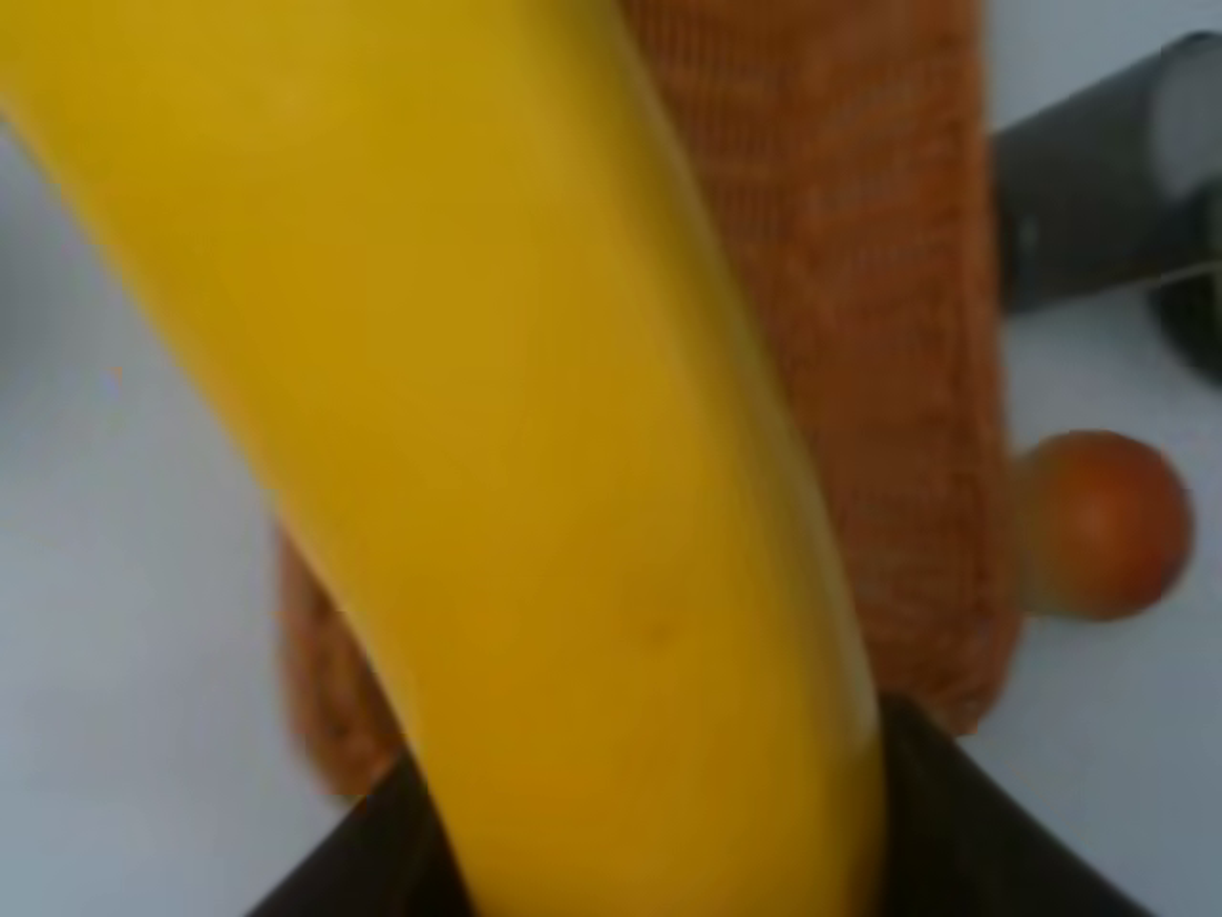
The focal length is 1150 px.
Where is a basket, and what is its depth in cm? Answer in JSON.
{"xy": [898, 344], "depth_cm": 31.2}
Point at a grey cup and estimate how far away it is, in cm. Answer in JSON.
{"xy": [1098, 180], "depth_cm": 33.9}
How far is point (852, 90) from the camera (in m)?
0.326
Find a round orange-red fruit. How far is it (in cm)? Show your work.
Pixel: (1098, 524)
Edge pixels: (1101, 430), (1101, 619)
Size in pixels = 619 - 430 = 189 px
Physical size ≈ 6.2 cm
Depth = focal length * physical size / size in pixels = 1150 * 6.2 / 189 = 37.7 cm
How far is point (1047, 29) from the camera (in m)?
0.440
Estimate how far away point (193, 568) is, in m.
0.274
